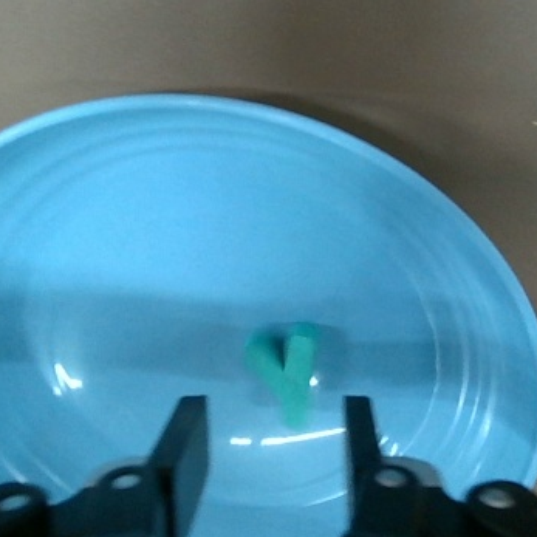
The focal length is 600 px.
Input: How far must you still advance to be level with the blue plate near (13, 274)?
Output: 0.7in.
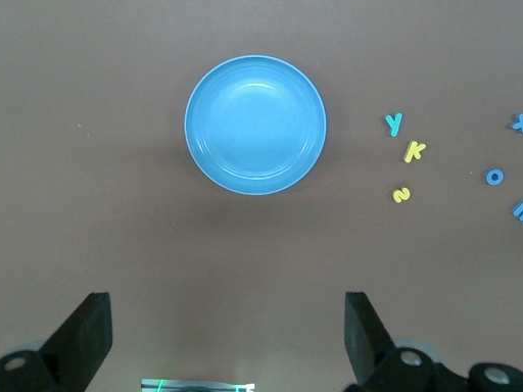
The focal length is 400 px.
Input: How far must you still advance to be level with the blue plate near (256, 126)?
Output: 16.2in.
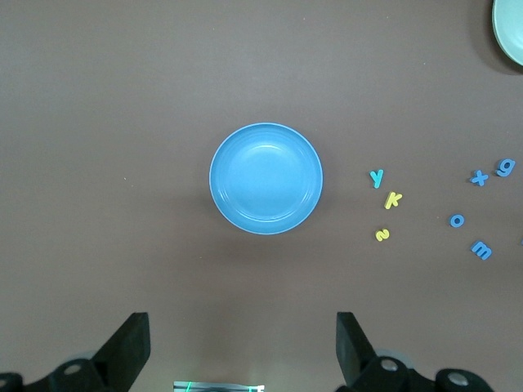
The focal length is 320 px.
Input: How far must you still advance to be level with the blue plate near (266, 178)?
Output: 16.2in.
